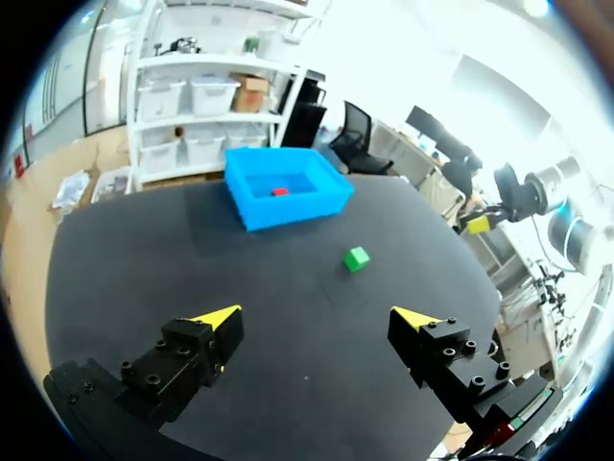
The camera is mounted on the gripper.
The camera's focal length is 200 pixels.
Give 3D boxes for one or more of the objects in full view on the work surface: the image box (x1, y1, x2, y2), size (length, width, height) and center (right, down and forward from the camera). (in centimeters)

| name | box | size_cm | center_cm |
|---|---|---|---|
| green cube | [343, 247, 370, 273] | [3.4, 3.1, 2.8] | [8.6, 5.4, 35.3] |

